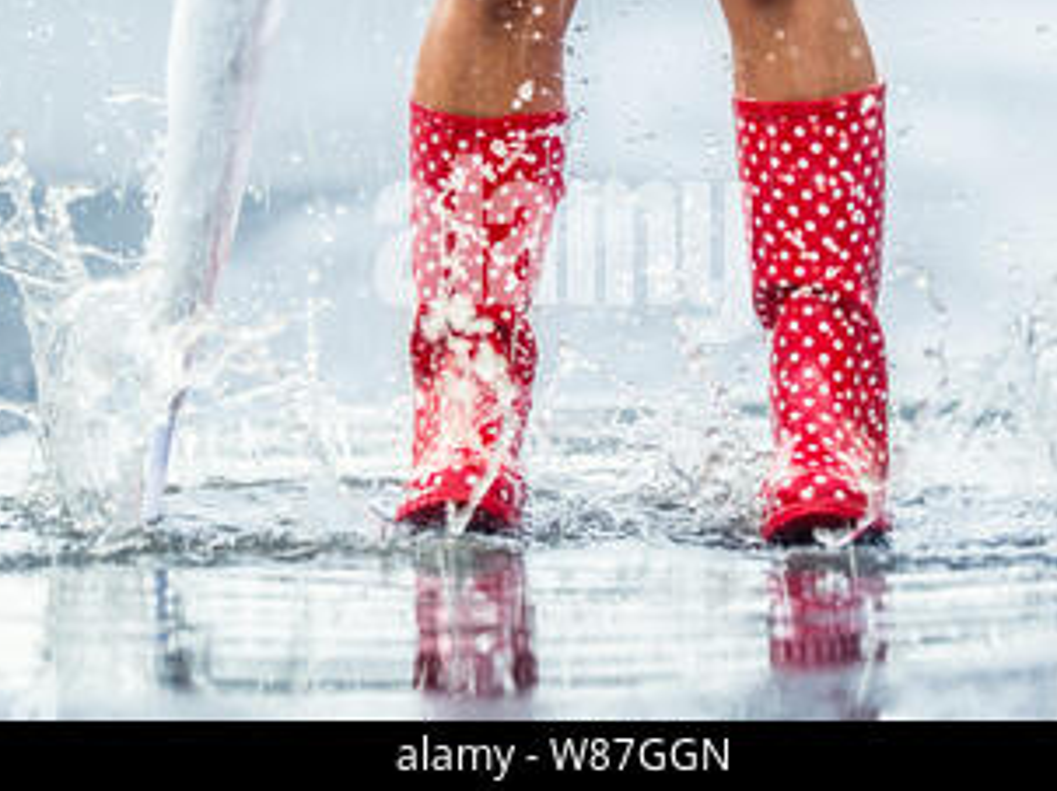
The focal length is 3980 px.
Operator: Where along the depth axis is the red rain boot near (820,306), counting from the camera? Measure in metres. Answer in a sentence.
Robot: From where the picture was taken, the red rain boot near (820,306) is about 3.28 m away.
Operator: Depth reading at pixel (505,75)? Measure in metres. Answer in a sentence.
Robot: The distance between the lens and pixel (505,75) is 3.35 m.
Operator: depth from camera for pixel (470,96)
Measure in metres. Answer in a sentence.
Robot: The depth at pixel (470,96) is 3.35 m.
Operator: I want to know how far pixel (827,82) is from the camera. Measure in metres. Answer in a sentence.
Robot: The depth of pixel (827,82) is 3.30 m.
Operator: Find the distance between pixel (467,187) and the camera. Measure in metres. Answer in a sentence.
Robot: The picture puts pixel (467,187) at a depth of 3.37 m.
Operator: Calculate the distance from the red rain boot near (820,306) to pixel (470,96). Measure in metres. Answer in a sentence.
Robot: The segment joining the red rain boot near (820,306) and pixel (470,96) has a length of 0.35 m.
